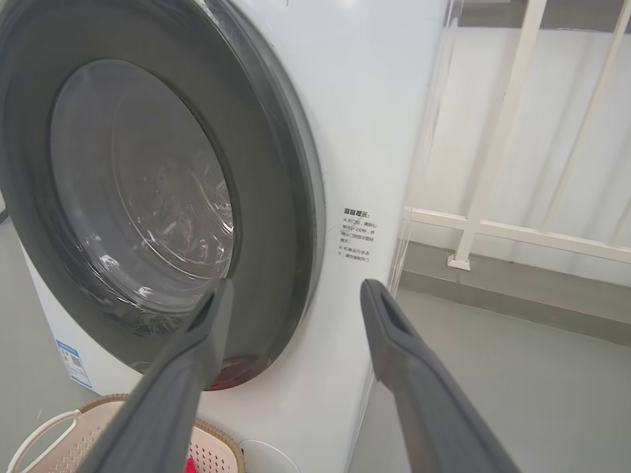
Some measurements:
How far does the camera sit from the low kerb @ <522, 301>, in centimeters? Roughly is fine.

101

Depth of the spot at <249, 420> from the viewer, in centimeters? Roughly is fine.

44

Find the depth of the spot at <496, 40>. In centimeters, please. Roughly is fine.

91

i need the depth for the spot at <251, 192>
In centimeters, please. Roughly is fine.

27

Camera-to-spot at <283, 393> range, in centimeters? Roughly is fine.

39

